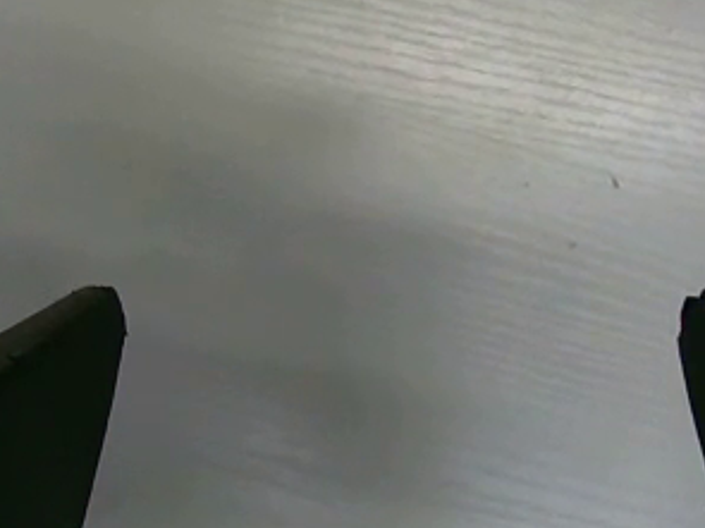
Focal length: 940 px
**What depth would a depth sensor at the camera report for pixel (x=178, y=414)?**
approx. 24.9 centimetres

**If you stretched a string from pixel (x=178, y=414) straight to pixel (x=450, y=323), how long would it be?**
approx. 7.4 centimetres

**From the camera, how far is pixel (x=560, y=426)?**
approx. 25.4 centimetres

**Tell me the distance from the camera to pixel (x=560, y=120).**
approx. 24.2 centimetres

**What depth does the camera see pixel (x=529, y=495) at?**
approx. 25.7 centimetres

